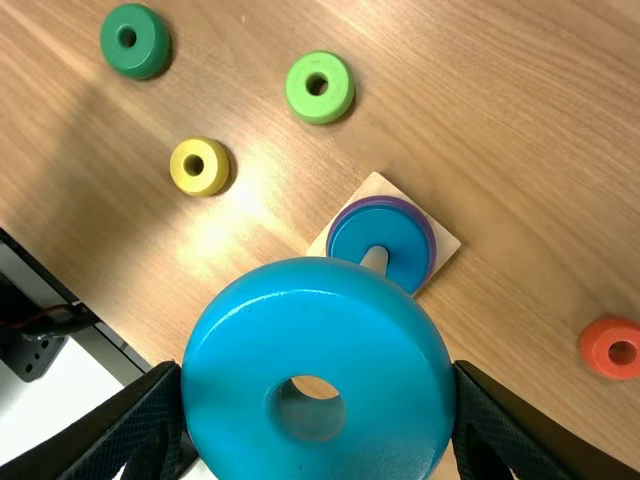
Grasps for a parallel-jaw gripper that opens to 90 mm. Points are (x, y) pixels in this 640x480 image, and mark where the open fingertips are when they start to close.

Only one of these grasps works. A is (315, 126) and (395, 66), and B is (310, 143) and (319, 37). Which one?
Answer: B

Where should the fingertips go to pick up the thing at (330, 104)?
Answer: [[283, 120], [361, 61]]

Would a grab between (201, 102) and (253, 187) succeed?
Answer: No

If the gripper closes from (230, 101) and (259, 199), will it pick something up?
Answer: No

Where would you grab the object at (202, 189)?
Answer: [[199, 208], [210, 125]]

